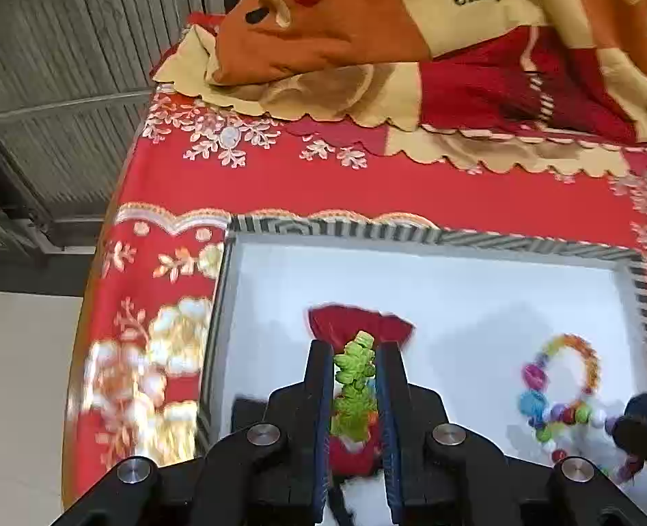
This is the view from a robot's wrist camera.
Prompt: Now find how far the green trinket near column 354, row 390 is from the white tray near column 641, row 287. Tell me briefly.
Response: About 29.1 centimeters apart.

Prompt: How much more distant than the white tray near column 641, row 287 is the point at column 58, row 227? Answer in a sentence.
Response: The gap is 84.2 centimeters.

Prompt: Can you tell if the point at column 74, row 247 is closer to the camera than the green trinket near column 354, row 390? Yes or no?
Response: No.

Prompt: Is the point at column 497, row 522 more in the foreground than the point at column 520, row 416? Yes or no?
Response: Yes.

Prompt: How much distance separates the camera from the point at column 644, row 29? Tell me briefly.
Response: Roughly 34.2 centimeters.

Prompt: What is the depth value of the point at column 210, row 55? Tell me briefly.
Response: Roughly 38.2 centimeters from the viewpoint.

